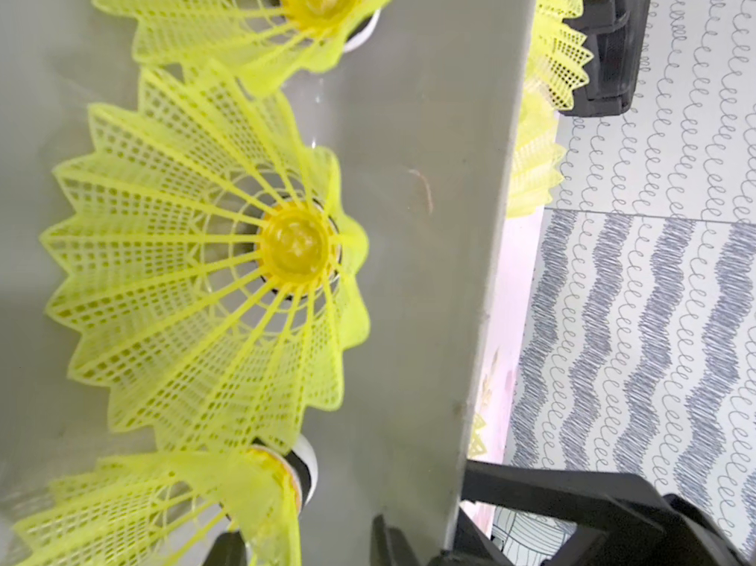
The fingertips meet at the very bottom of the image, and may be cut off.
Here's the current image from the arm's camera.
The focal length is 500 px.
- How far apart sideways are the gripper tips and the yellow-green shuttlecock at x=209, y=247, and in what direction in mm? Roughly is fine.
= left by 25
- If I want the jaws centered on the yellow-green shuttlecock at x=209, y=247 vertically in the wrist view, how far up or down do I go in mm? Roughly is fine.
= up by 39
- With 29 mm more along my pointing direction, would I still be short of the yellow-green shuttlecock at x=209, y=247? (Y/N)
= Y.
